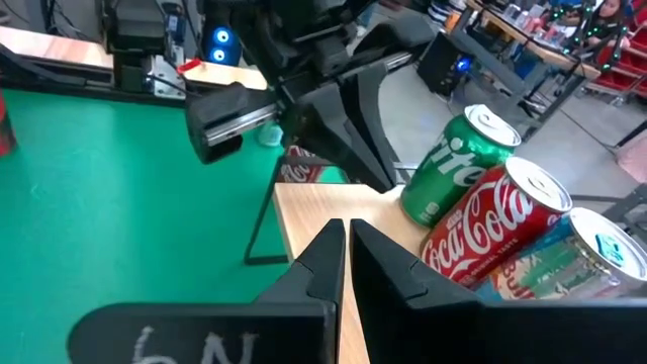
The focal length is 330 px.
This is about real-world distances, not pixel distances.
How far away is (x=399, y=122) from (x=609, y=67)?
74.33 inches

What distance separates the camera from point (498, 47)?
319.2cm

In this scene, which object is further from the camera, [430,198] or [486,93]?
[486,93]

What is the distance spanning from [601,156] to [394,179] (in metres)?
4.54

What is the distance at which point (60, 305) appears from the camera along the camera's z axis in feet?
1.03

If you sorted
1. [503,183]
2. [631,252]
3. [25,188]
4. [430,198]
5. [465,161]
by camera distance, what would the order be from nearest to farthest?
[631,252], [503,183], [465,161], [430,198], [25,188]

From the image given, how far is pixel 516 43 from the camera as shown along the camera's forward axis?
9.960ft

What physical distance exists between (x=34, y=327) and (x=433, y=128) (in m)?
2.83

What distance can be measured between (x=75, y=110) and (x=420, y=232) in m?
0.53

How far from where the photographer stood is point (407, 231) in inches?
13.36

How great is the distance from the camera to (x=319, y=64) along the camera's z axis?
7.86 inches

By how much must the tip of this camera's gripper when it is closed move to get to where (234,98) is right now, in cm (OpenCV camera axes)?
(-5.7, -6.1, 6.5)

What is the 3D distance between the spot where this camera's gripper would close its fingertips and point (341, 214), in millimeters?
216

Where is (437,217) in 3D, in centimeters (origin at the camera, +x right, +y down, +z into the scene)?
(11.6, 3.9, 32.8)

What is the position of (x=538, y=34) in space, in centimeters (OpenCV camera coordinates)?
(183.6, -122.1, 274.3)

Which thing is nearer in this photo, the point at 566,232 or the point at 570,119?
the point at 566,232

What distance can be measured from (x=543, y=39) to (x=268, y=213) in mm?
3179

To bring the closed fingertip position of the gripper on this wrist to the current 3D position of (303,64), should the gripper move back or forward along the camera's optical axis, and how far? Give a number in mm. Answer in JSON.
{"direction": "forward", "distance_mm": 90}

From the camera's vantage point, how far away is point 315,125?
0.671 ft

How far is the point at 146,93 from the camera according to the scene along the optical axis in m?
0.55

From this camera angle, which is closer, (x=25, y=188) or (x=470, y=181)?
(x=470, y=181)

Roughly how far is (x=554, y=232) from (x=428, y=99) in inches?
127.99

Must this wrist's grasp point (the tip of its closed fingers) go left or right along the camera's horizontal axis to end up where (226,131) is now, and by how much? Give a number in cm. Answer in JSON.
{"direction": "left", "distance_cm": 6.3}

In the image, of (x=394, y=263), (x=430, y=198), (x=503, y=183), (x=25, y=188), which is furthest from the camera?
(x=25, y=188)

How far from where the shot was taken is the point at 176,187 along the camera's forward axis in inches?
18.18

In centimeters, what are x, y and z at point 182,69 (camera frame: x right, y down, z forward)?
(-26.6, -21.0, 62.4)

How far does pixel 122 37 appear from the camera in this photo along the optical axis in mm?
464
